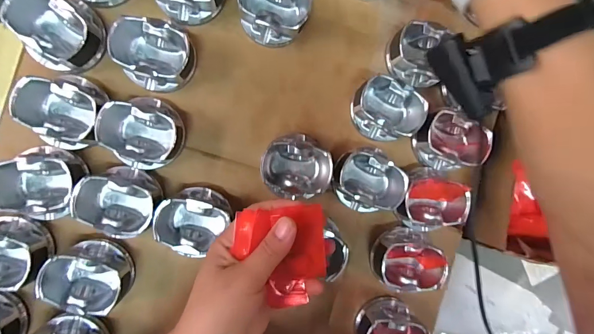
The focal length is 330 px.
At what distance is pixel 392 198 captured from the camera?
0.359 metres

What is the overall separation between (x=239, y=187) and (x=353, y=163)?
0.127m

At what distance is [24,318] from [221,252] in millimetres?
236

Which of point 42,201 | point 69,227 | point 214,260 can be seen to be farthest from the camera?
point 69,227

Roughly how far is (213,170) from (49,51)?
183 mm

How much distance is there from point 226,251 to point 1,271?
0.751 ft

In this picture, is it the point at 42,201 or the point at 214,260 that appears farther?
the point at 42,201

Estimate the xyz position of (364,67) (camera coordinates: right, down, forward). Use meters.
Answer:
(0.077, -0.112, 0.373)

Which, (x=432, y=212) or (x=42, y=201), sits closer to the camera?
(x=42, y=201)

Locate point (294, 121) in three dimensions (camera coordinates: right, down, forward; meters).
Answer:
(-0.002, -0.050, 0.364)

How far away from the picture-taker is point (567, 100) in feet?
0.663

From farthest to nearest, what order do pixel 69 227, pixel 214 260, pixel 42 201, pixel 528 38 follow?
pixel 69 227
pixel 42 201
pixel 214 260
pixel 528 38

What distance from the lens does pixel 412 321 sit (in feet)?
1.160

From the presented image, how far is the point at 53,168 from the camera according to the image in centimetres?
32.3

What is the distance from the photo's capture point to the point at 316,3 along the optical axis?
358 millimetres

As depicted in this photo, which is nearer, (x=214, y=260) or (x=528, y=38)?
(x=528, y=38)

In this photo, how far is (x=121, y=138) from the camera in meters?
0.332

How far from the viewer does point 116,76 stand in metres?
0.355

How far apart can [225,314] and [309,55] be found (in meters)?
0.268

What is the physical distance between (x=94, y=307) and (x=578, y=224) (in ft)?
1.306

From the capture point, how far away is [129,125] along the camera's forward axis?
13.28 inches

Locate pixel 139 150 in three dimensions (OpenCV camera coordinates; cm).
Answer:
(-15.0, -1.6, 31.5)

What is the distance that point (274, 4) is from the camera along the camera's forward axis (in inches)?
13.66
